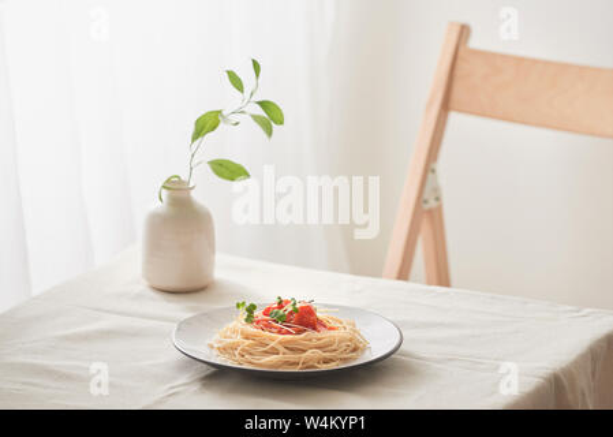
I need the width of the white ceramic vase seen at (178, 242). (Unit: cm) About 9.2 centimetres.
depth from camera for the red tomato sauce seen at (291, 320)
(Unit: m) About 1.558 metres.
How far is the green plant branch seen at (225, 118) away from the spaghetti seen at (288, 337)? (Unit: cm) About 34.1 centimetres.
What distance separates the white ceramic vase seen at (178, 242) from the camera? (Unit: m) About 1.775 metres.
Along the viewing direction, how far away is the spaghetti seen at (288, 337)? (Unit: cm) About 152.3 centimetres.
